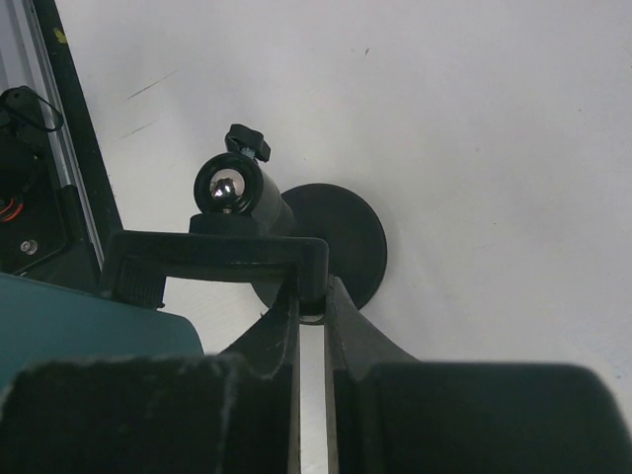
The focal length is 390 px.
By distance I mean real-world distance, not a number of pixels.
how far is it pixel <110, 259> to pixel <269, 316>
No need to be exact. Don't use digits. six centimetres
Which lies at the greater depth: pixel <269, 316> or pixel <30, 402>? pixel <269, 316>
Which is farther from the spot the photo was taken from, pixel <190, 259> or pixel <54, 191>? pixel <54, 191>
